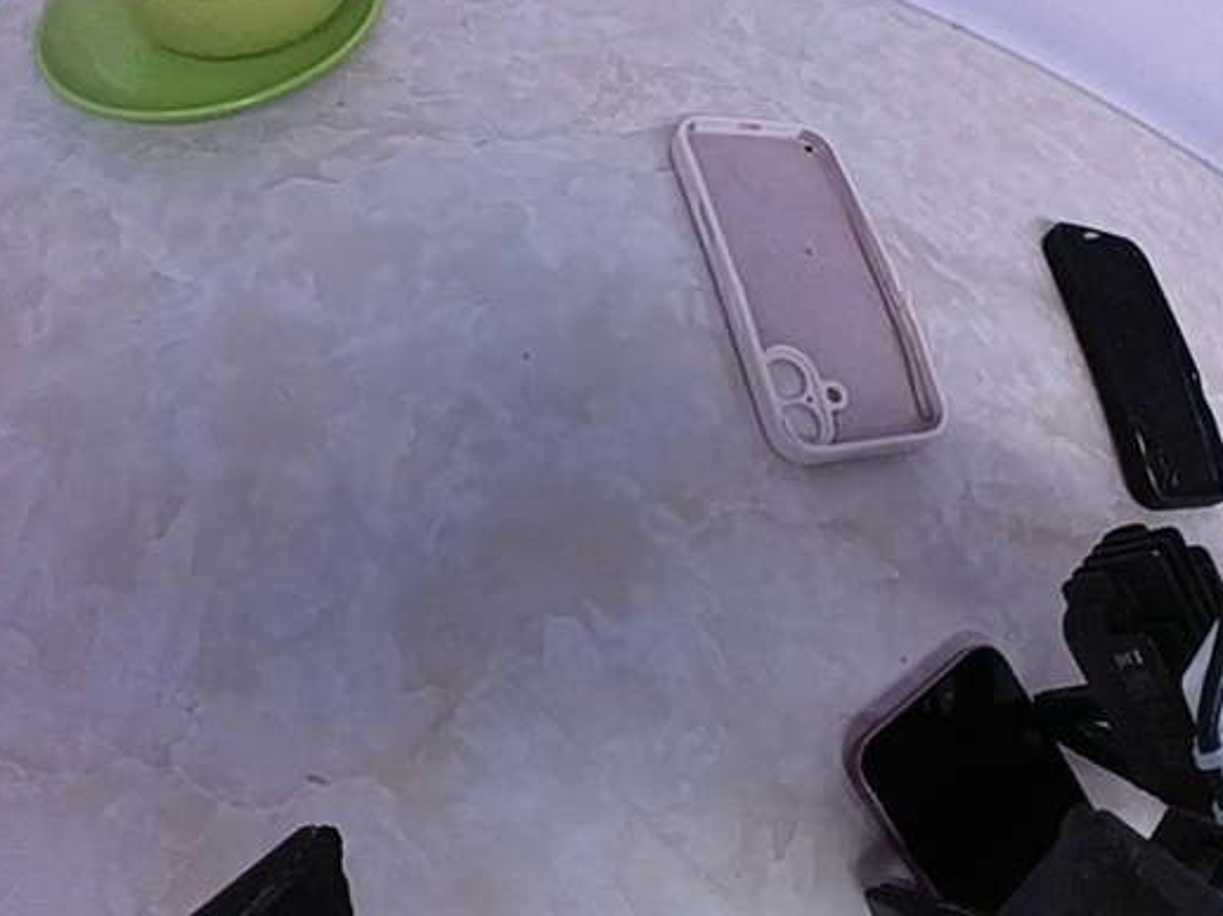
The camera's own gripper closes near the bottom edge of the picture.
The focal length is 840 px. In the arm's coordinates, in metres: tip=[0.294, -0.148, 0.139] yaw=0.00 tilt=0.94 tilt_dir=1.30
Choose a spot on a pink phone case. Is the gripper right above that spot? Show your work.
Pink phone case: pixel (829, 344)
Spot straight below the gripper: (534, 847)
Error right in the picture ≈ 0.100 m
Error up in the picture ≈ 0.175 m
Picture right, in the arm's axes = (cos(yaw), sin(yaw)) = (cos(0.00), sin(0.00)) = (1.000, 0.000)
Picture up, in the arm's axes = (-sin(yaw), cos(yaw)) = (0.000, 1.000)
Move = error right × picture right + error up × picture up = 0.100 × (1.000, 0.000) + 0.175 × (0.000, 1.000) = (0.100, 0.175) m
Target = tip + move = (0.294, -0.148) + (0.100, 0.175) = (0.394, 0.027) m
Length of the move = √(0.100² + 0.175²) = 0.202 m
Lined up (within 0.02 m)? 0.202 ≥ 0.02, so no
